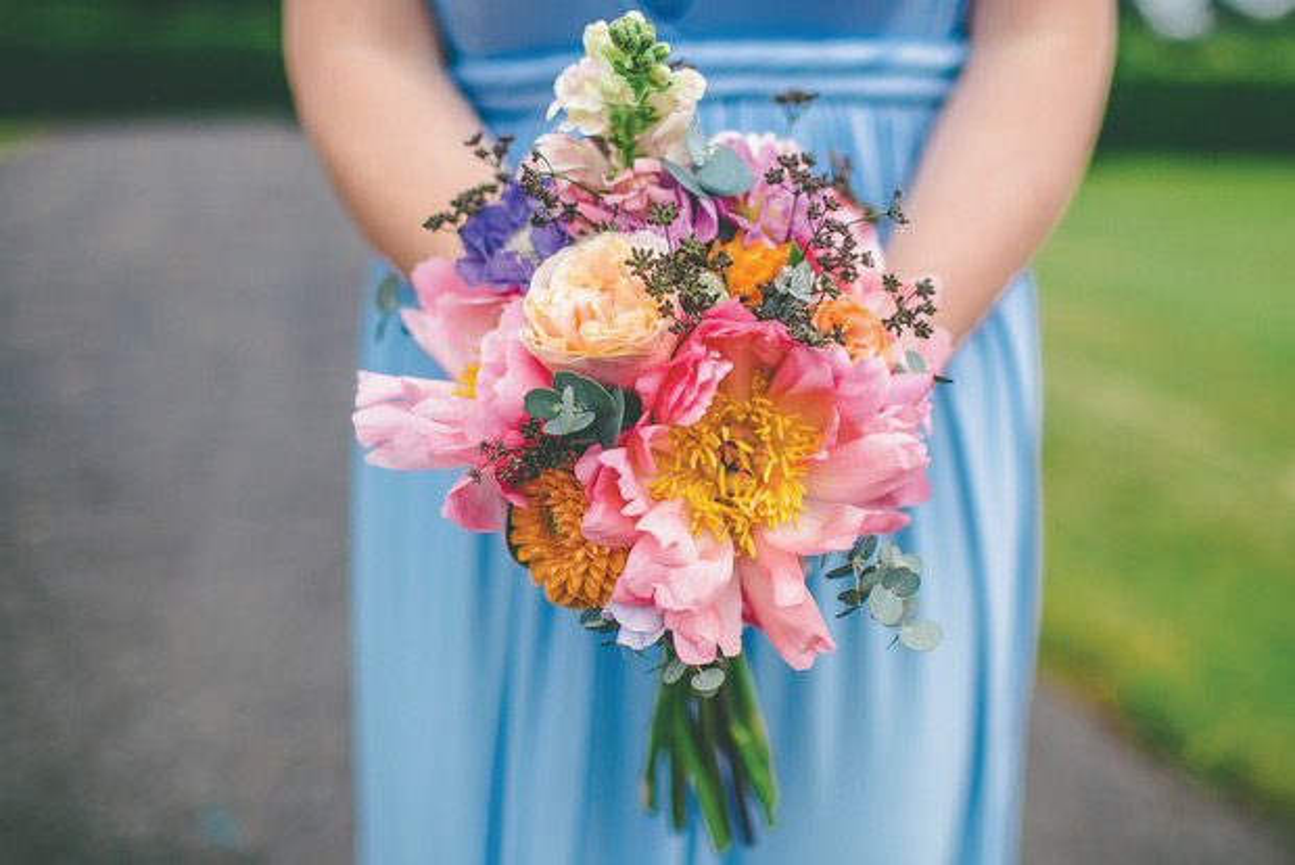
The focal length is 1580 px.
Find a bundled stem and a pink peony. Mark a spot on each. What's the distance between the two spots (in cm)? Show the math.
Bundled stem: pixel (713, 753), depth ~ 79.7 cm
Pink peony: pixel (755, 481), depth ~ 67.9 cm
Difference across the image ~ 14.1 cm
Depth difference = 79.7 - 67.9 = 11.8 cm
Straight-line distance = sqrt(difference across the image**2 + depth difference**2) = sqrt(14.1**2 + 11.8**2) = 18.4 cm
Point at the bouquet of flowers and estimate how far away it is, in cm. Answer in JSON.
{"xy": [675, 395], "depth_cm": 65.9}
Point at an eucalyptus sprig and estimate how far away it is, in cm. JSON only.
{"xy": [886, 590], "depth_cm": 69.9}
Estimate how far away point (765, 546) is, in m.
0.688
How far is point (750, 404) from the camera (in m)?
0.684
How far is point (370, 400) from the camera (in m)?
0.722
